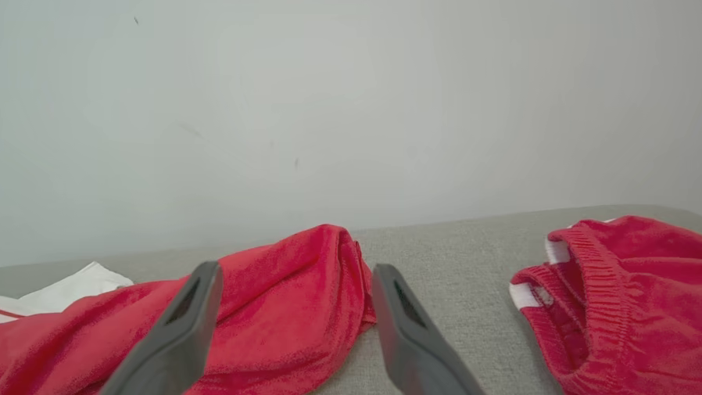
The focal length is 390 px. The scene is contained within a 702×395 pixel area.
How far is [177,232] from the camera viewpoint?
695mm

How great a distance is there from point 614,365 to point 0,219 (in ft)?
3.20

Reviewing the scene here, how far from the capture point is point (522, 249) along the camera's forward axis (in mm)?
335

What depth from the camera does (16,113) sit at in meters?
0.59

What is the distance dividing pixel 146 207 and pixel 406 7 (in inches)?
21.12

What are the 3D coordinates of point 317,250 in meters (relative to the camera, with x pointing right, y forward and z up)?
(-0.022, 0.254, -0.035)

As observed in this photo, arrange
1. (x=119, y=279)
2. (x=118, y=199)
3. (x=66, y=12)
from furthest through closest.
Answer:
(x=118, y=199)
(x=66, y=12)
(x=119, y=279)

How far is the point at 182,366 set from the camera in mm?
77

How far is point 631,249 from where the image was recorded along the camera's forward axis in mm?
256

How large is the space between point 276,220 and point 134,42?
0.35m

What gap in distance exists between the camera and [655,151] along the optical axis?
2.009ft

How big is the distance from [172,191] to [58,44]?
0.916ft

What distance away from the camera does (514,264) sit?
316mm

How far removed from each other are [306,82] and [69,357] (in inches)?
17.82

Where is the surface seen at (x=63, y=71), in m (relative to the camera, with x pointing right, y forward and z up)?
(-0.445, 0.555, 0.198)

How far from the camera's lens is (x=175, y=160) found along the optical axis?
2.045ft

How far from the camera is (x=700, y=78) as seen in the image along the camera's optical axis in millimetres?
559

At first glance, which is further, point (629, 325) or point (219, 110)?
point (219, 110)

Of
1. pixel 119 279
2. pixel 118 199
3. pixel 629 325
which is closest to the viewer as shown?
pixel 629 325

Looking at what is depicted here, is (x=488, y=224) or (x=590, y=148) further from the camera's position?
(x=590, y=148)

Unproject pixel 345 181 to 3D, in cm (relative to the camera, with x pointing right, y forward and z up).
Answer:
(-0.9, 64.0, 2.5)

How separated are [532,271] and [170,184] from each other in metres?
0.58

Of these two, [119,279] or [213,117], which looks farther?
[213,117]
